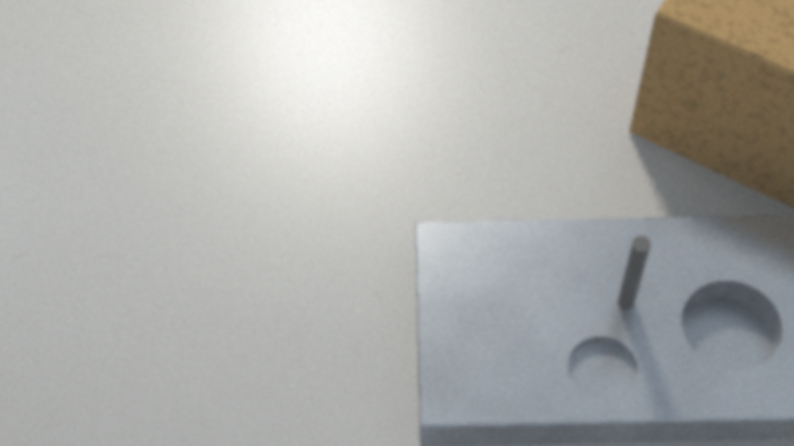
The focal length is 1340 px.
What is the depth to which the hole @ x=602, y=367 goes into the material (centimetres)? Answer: 0.3
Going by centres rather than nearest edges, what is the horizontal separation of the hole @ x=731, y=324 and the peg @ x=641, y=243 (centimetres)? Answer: 2.7
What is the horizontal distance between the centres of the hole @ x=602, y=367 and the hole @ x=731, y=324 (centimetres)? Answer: 3.5
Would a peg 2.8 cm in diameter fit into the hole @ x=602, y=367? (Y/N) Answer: N
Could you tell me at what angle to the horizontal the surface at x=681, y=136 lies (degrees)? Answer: 90
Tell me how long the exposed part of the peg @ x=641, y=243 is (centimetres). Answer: 2.9
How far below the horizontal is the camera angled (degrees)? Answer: 59
